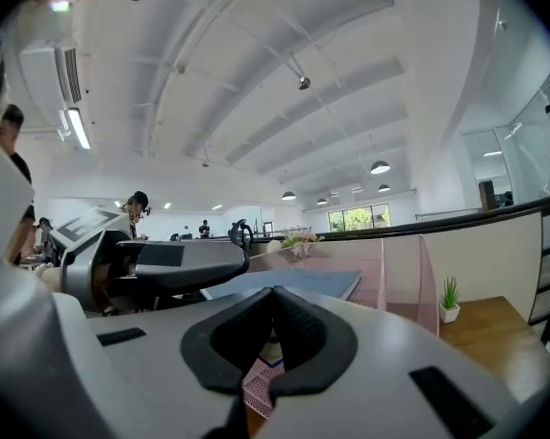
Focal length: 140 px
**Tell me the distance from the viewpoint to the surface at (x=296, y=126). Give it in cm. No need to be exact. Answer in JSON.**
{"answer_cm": 336}

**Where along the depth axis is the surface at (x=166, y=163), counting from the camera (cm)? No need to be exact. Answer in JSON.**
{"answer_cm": 361}

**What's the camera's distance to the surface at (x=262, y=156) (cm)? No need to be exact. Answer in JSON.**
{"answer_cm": 471}

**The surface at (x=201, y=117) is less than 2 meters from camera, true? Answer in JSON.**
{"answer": false}

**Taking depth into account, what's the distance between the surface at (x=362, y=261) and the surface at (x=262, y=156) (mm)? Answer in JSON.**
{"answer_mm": 4978}

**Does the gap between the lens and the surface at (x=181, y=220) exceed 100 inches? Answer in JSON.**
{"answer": true}

